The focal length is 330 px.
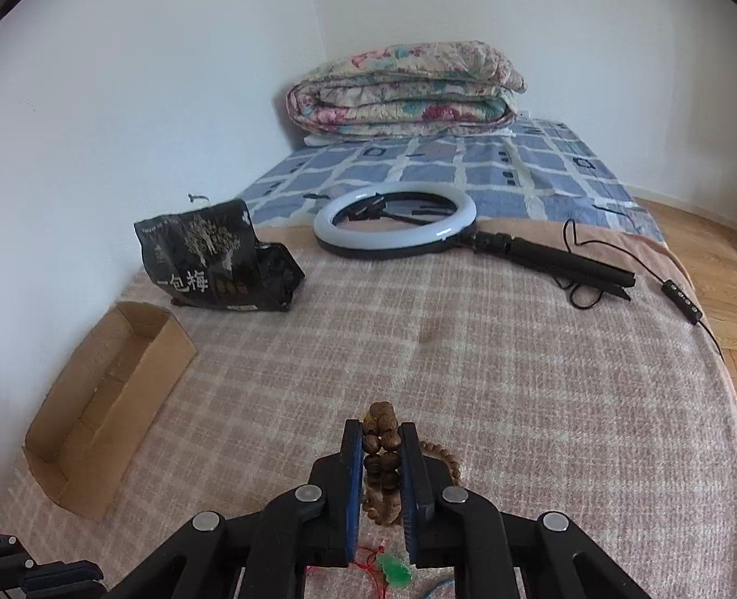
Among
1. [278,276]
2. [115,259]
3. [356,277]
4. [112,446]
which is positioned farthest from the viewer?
[115,259]

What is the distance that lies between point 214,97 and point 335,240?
26.34 inches

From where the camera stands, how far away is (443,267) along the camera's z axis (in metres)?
0.400

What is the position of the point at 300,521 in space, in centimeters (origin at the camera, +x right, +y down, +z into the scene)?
(-1.6, 5.1, 6.4)

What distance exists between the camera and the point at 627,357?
0.827 ft

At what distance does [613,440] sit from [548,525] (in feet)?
0.715

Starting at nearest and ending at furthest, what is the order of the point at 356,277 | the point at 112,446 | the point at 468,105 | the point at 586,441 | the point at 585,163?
the point at 586,441
the point at 112,446
the point at 356,277
the point at 585,163
the point at 468,105

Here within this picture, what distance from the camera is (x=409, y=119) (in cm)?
93.9

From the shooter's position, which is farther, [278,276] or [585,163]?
[585,163]

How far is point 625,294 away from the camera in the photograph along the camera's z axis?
300 mm

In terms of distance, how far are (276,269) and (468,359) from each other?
0.234 meters

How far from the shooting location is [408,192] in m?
0.587

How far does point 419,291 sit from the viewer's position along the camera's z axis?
0.373m

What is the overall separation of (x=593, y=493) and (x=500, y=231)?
35.8 centimetres

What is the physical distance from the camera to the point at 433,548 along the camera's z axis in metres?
0.059

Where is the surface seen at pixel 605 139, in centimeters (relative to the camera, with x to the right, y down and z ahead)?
(104.5, -76.5, 108.5)

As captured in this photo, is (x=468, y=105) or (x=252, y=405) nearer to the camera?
(x=252, y=405)

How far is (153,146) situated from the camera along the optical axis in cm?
57.8

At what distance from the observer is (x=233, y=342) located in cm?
36.9

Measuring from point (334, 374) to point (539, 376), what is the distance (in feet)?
0.621

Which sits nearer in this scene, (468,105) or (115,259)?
(115,259)

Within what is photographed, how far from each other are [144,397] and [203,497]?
131 mm

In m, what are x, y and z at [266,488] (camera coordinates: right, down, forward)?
(-0.084, 0.150, 0.227)
